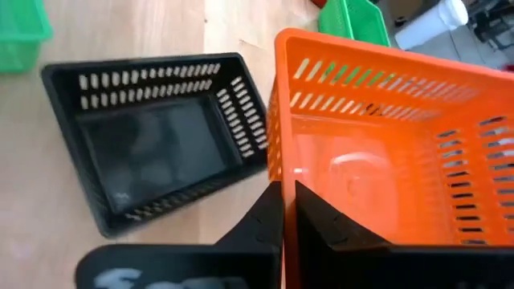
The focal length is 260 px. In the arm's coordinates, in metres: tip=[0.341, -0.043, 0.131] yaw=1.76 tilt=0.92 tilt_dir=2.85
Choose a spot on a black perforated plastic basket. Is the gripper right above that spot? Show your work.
Black perforated plastic basket: at (157, 139)
Spot straight below the gripper: (183, 225)
Gap right in the picture ≈ -0.034 m
Gap up in the picture ≈ 0.070 m
Picture right, in the arm's axes = (cos(yaw), sin(yaw)) = (cos(1.76), sin(1.76)) = (-0.188, 0.982)
Picture up, in the arm's axes = (-sin(yaw), cos(yaw)) = (-0.982, -0.188)
Move = gap right × picture right + gap up × picture up = -0.034 × (-0.188, 0.982) + 0.070 × (-0.982, -0.188) = (-0.062, -0.047) m
Target = tip + move = (0.341, -0.043) + (-0.062, -0.047) = (0.279, -0.090) m
Distance to move = √((-0.062)² + (-0.047)²) = 0.078 m
Lined up (within 0.02 m)? 0.078 ≥ 0.02, so no
